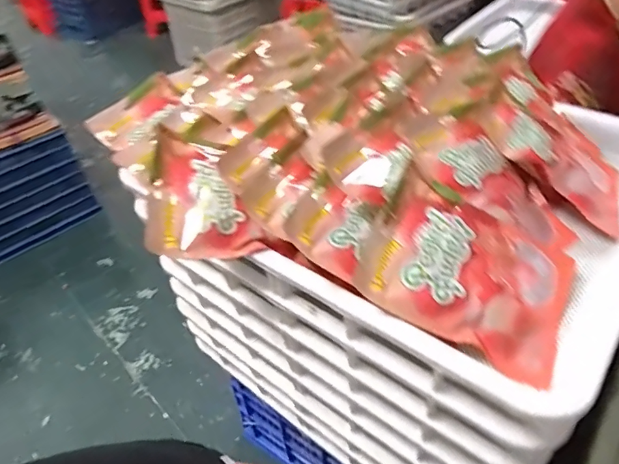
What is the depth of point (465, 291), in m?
0.453
